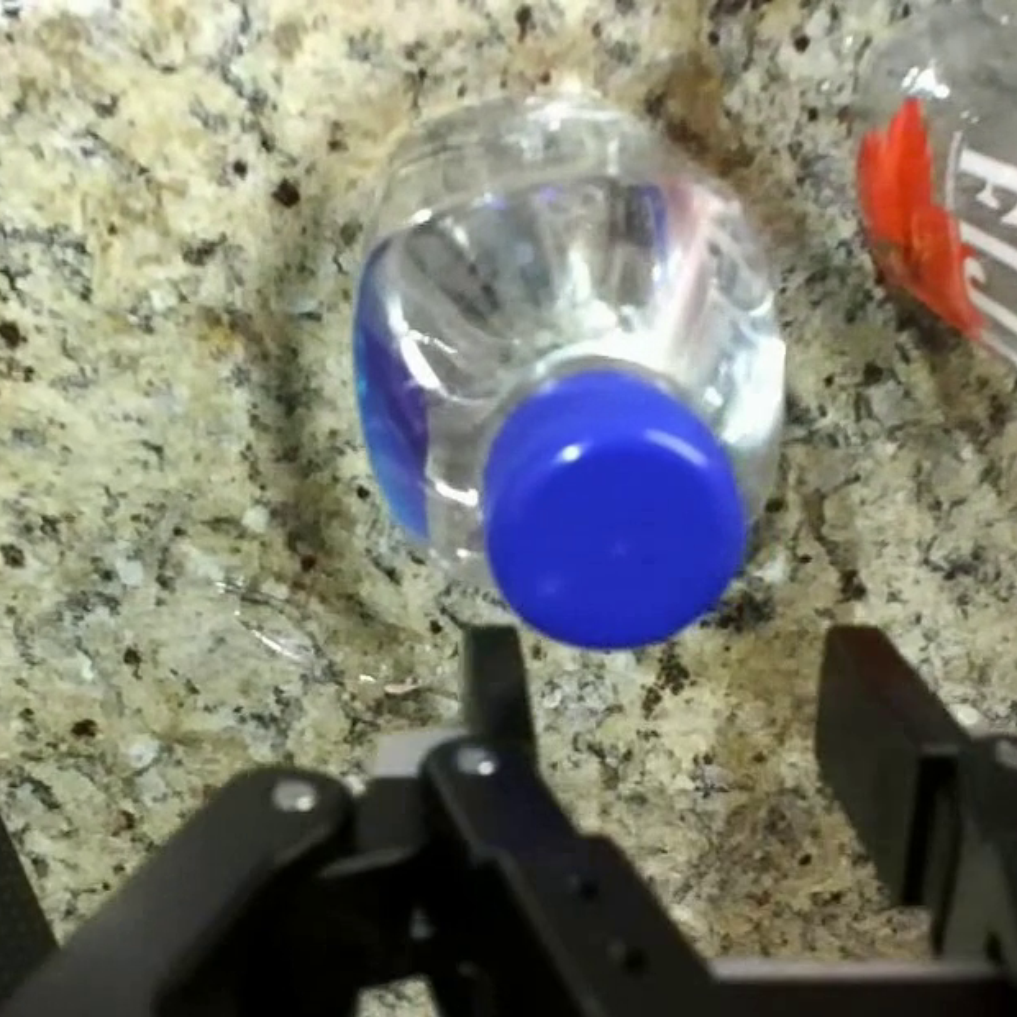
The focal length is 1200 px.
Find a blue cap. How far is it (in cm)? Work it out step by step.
Location: (607, 489)
Edge pixels: (573, 372), (643, 644)
Apparent size = √((643 - 573)² + (644 - 372)²) = 281 px
True size ≈ 3.3 cm
Distance from the camera = focal length · true size / apparent size = 1200 · 3.3 / 281 = 14.1 cm
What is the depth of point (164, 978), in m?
0.097
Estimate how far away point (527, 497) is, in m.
0.133
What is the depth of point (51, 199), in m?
0.287
